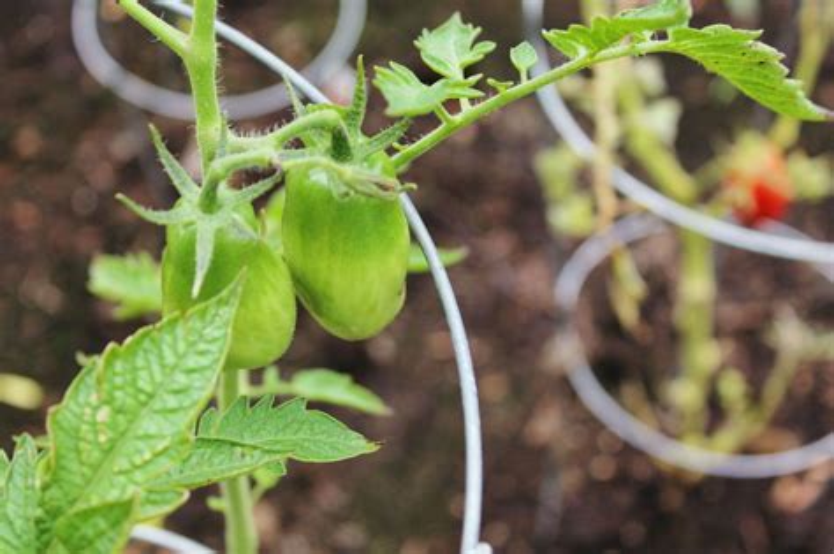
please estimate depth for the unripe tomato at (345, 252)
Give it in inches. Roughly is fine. 21 inches
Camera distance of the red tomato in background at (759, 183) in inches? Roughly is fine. 41 inches
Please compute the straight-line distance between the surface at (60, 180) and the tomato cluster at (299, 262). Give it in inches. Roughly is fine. 38 inches
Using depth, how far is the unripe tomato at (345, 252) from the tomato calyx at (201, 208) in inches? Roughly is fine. 2 inches
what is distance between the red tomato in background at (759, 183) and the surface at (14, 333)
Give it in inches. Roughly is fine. 24 inches
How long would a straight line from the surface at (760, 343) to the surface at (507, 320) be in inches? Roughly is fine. 8 inches
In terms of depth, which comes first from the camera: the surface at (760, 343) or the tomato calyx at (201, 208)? The tomato calyx at (201, 208)
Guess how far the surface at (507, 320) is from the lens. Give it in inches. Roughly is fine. 54 inches
